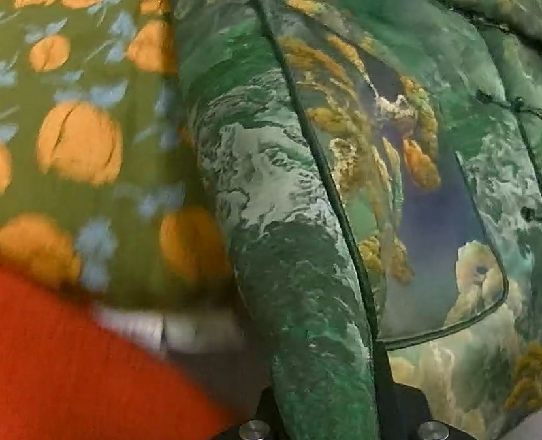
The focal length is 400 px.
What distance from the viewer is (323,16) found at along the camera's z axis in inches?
6.99

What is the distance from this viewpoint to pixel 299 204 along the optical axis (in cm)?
11.0

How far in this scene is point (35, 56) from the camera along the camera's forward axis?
0.568ft

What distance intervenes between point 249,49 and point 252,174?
0.058 meters

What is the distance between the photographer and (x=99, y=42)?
186mm

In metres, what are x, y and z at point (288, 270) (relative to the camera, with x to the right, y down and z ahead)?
(0.004, 0.013, 0.101)

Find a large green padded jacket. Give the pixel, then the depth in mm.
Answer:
[409,93], 198 mm

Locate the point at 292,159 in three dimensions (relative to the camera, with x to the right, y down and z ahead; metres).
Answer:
(0.006, -0.018, 0.118)

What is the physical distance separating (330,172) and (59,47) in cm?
16.4

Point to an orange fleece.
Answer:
(17, 374)

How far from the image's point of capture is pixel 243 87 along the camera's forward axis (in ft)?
0.445

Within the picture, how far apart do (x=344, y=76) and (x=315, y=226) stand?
85mm

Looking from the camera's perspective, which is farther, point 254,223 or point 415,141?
point 415,141

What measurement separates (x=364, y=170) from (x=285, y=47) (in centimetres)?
5.7

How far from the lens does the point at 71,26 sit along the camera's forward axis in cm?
18.4

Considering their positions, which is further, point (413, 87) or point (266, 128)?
point (413, 87)

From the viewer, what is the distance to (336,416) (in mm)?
76

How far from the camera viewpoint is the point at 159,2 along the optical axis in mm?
204
